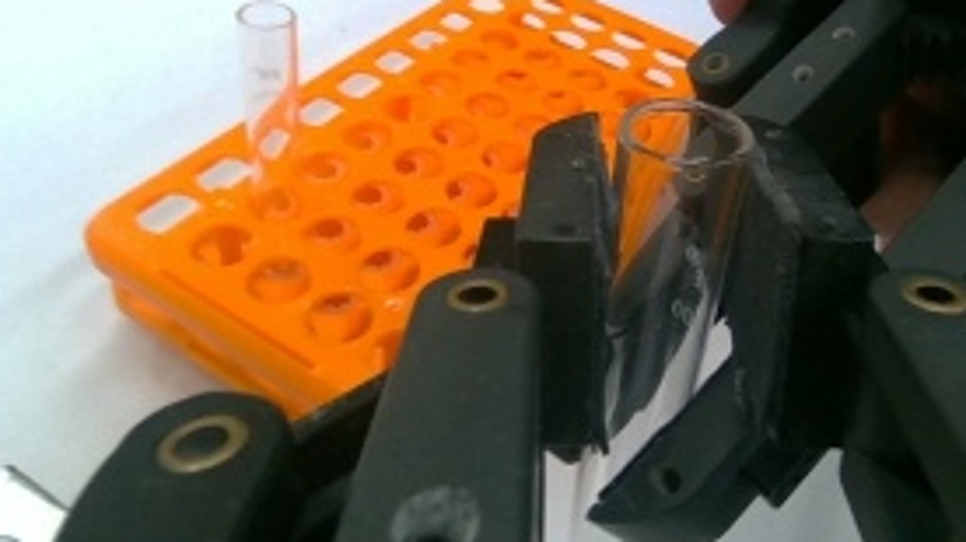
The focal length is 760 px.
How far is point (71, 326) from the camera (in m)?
0.249
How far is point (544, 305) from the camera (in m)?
0.077
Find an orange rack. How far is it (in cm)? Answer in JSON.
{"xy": [274, 291], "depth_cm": 22.1}
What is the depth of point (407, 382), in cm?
6.1
